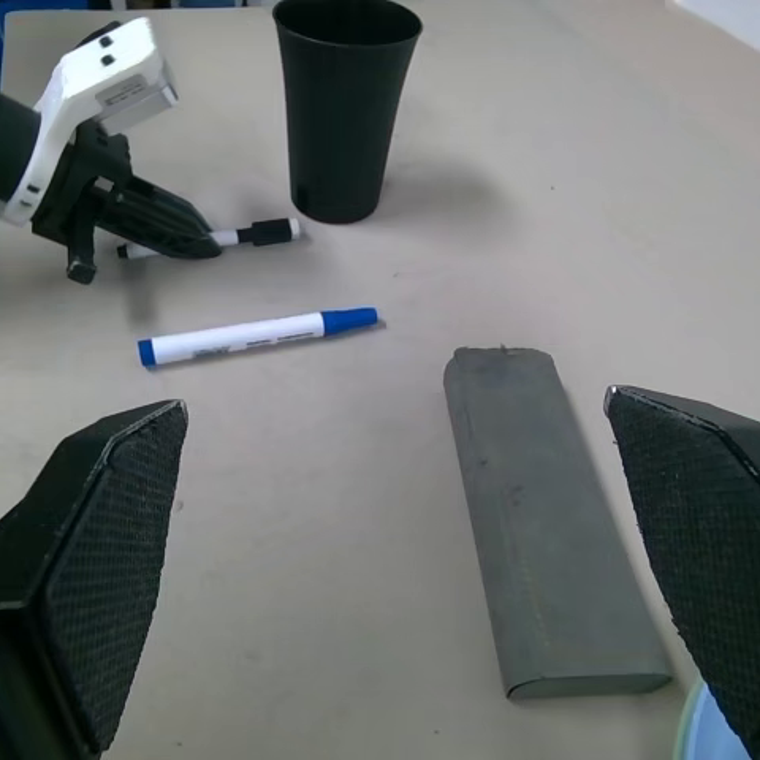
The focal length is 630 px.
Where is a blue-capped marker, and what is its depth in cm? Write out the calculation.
Position in the image: (216, 341)
Edges: (140, 354), (377, 315)
Apparent size = sqrt((377 - 140)^2 + (354 - 315)^2) = 240 px
Physical size: about 12.6 cm
Distance = focal length * physical size / apparent size = 630 * 12.6 / 240 = 33.1 cm
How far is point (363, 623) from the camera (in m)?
0.236
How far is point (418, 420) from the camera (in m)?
0.305
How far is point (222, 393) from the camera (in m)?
0.312
